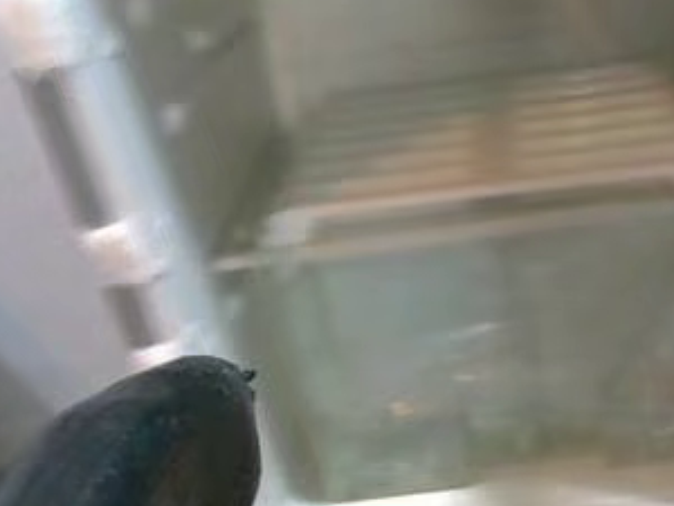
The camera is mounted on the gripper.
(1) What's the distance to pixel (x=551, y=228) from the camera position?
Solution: Approx. 58.3 cm.
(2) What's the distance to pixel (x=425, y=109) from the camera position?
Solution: Approx. 76.4 cm.
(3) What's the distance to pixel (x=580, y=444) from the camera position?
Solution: Approx. 66.9 cm.
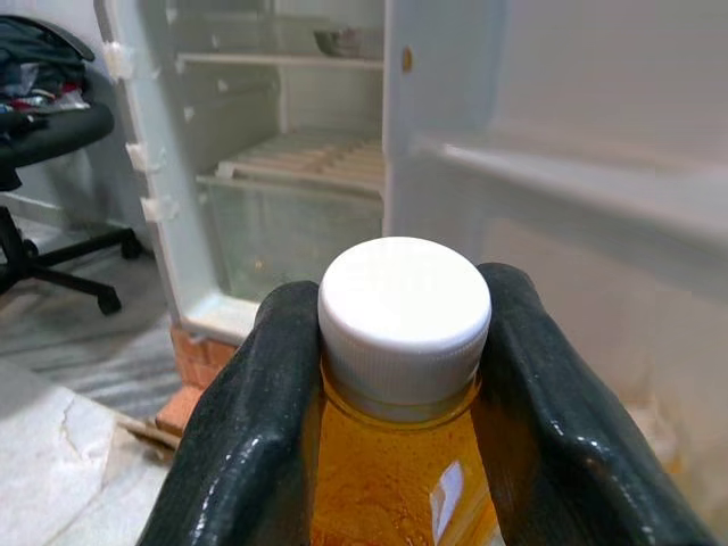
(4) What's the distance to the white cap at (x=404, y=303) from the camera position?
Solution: Approx. 7.1 cm.
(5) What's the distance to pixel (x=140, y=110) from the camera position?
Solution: Approx. 60.2 cm.
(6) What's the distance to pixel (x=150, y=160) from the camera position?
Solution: Approx. 63.3 cm.
